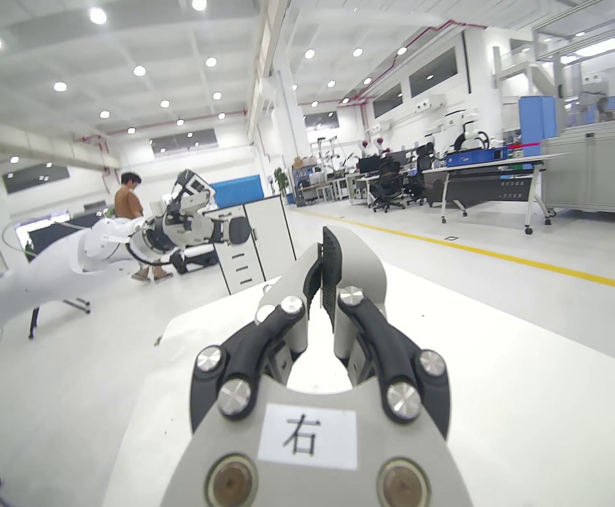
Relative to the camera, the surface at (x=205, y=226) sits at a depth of 40.3 cm.
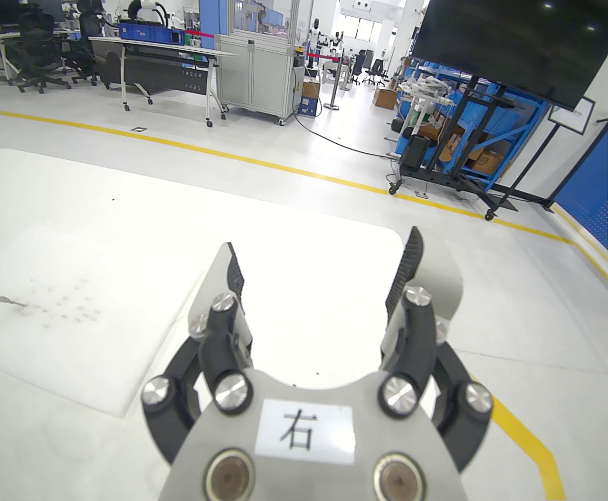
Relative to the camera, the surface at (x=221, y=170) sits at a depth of 187.1 cm.
